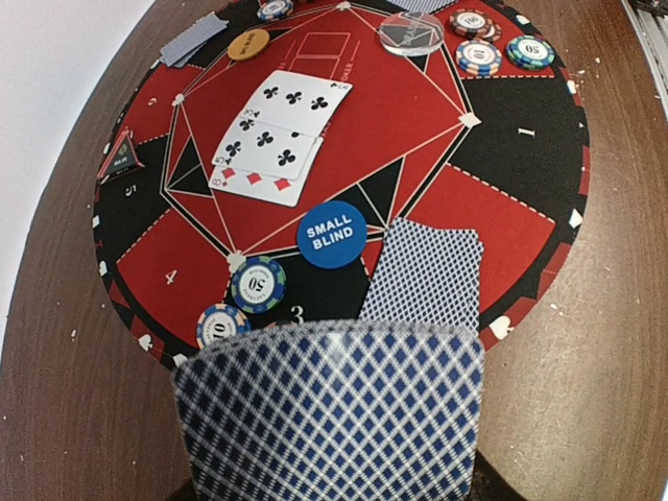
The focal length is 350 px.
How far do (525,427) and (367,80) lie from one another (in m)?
0.287

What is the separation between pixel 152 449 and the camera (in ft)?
0.747

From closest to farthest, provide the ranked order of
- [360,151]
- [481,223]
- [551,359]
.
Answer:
[551,359] → [481,223] → [360,151]

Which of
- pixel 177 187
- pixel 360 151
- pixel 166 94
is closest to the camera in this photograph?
pixel 360 151

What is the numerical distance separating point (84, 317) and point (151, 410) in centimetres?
12.5

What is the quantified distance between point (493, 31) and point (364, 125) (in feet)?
0.534

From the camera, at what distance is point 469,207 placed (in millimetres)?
225

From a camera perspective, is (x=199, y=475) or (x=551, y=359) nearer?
(x=199, y=475)

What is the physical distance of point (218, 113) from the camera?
298mm

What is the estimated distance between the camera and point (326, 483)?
0.210 feet

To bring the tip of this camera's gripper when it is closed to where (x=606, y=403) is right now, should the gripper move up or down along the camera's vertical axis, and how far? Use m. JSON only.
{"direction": "down", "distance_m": 0.040}

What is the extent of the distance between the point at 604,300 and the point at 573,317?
0.093 ft

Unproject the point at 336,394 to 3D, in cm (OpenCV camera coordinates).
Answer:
(-0.1, 2.5, 6.2)

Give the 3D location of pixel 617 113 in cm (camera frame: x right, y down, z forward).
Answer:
(23.5, -12.7, 21.9)

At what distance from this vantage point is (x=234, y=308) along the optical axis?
0.769 ft

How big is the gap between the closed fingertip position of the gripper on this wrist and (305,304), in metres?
0.143

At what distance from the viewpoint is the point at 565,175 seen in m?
0.216

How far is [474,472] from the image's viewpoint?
65 mm

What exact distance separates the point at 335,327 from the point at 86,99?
1.841 ft

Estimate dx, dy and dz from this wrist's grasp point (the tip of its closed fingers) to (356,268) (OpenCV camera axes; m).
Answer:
(0.007, -0.048, 0.137)

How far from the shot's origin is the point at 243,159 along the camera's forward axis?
27.1 cm

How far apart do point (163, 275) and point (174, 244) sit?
0.088 ft

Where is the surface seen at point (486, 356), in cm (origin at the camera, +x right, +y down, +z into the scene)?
(8.9, 5.9, 20.0)

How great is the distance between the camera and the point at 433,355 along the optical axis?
63 millimetres

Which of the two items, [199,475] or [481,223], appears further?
[481,223]

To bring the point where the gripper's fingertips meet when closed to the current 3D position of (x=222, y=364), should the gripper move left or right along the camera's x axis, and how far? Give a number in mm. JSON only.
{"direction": "left", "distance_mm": 23}

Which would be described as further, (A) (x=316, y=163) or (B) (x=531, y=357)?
(A) (x=316, y=163)
